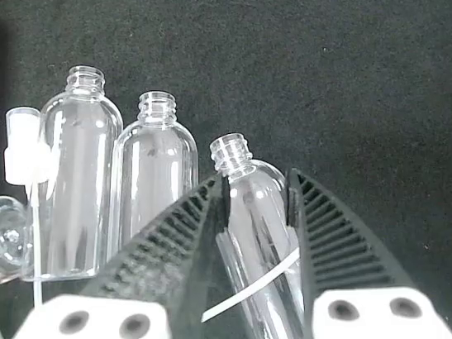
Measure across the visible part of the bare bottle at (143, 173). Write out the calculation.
Real span ≈ 4.0 cm
Edge pixels: (114, 172), (197, 177)
Span in the image = √((197 − 114)² + (177 − 172)²) = 83 px
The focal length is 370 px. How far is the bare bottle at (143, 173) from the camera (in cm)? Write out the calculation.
Distance from the camera = focal length × real span ÷ span in the image = 370 × 4.0 ÷ 83 = 17.8 cm
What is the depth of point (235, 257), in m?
0.163
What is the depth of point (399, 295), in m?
0.080
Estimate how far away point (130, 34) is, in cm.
22.9
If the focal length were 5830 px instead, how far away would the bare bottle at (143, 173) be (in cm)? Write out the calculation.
Distance from the camera = focal length × real span ÷ span in the image = 5830 × 4.0 ÷ 83 = 281.0 cm
